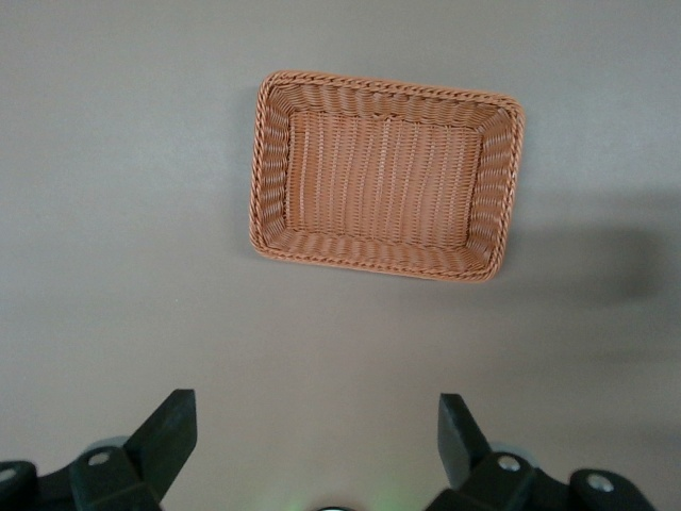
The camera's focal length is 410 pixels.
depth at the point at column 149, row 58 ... 57.9 cm
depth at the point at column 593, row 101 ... 56.8 cm
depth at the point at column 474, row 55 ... 56.3 cm
